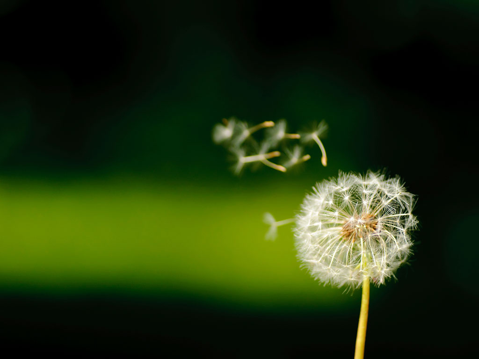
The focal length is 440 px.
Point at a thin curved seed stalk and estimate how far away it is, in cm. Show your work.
Location: (322, 149)
Opposite edges: (315, 133), (325, 166)
Span in the image = sqrt((325 - 315)**2 + (166 - 133)**2) = 34 px
Real span ~ 1.2 cm
Depth = focal length * real span / span in the image = 440 * 1.2 / 34 = 15.5 cm
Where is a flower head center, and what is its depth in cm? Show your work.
Location: (359, 226)
Opposite edges: (341, 234), (376, 218)
Span in the image = sqrt((376 - 341)**2 + (234 - 218)**2) = 38 px
Real span ~ 1.3 cm
Depth = focal length * real span / span in the image = 440 * 1.3 / 38 = 15.1 cm
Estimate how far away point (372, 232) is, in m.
0.149
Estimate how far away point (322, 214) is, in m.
0.165
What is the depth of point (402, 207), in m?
0.161
